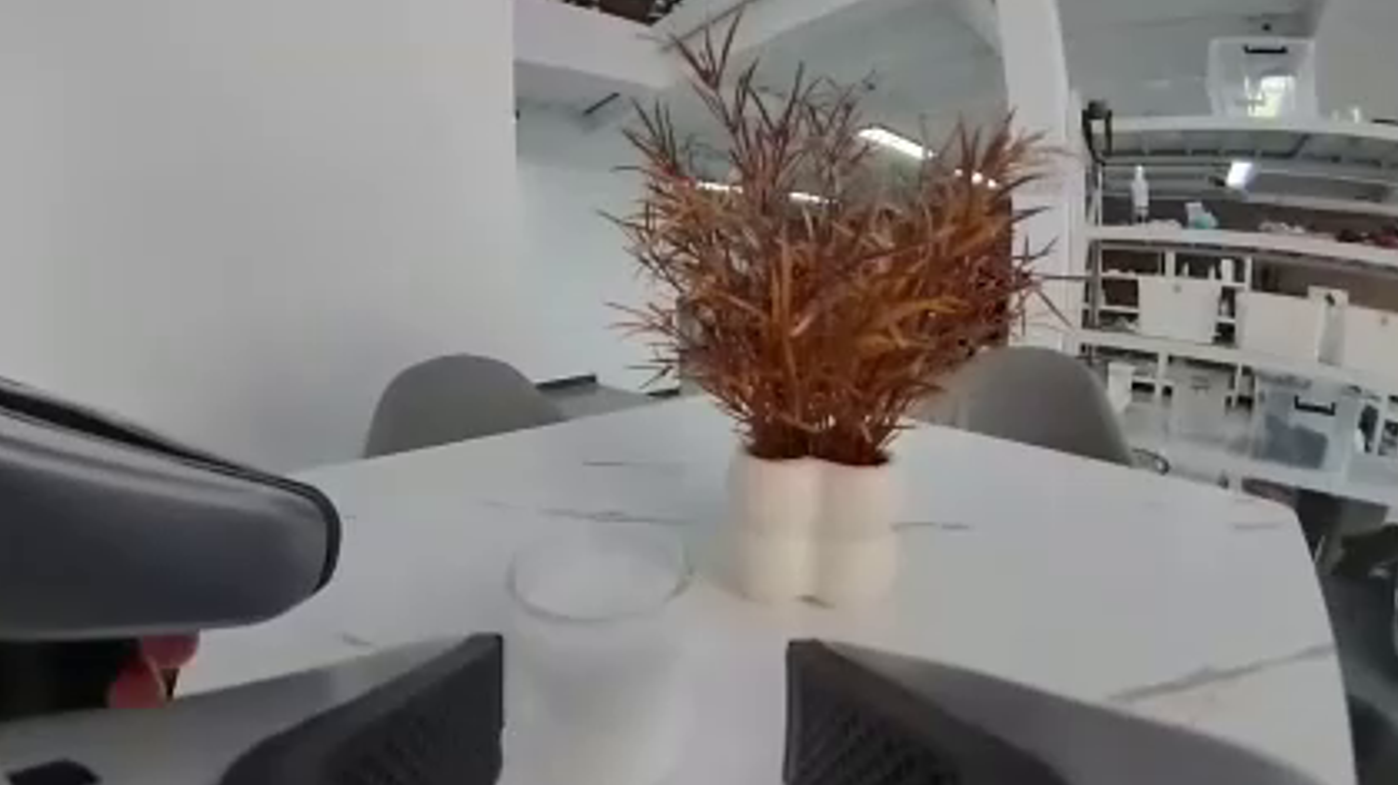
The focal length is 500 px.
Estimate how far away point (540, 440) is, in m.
0.586
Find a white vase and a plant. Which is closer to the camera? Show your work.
White vase: at (773, 500), depth: about 23.2 cm
Plant: at (780, 301), depth: about 19.4 cm
Depths: 19.4 < 23.2
Answer: plant
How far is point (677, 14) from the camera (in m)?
2.905
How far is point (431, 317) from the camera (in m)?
1.243
